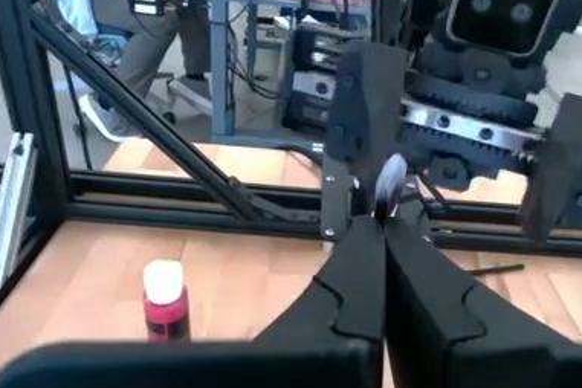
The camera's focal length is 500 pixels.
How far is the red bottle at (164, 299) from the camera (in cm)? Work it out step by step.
Actual size: about 3.1 cm
Endpoints: (143, 301), (186, 299)
Apparent size = sqrt((186 - 143)^2 + (301 - 299)^2) = 43 px
Distance = focal length * actual size / apparent size = 500 * 3.1 / 43 = 36.0 cm
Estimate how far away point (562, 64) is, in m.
3.77
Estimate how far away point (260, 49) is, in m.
2.99
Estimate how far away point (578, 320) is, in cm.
50.4
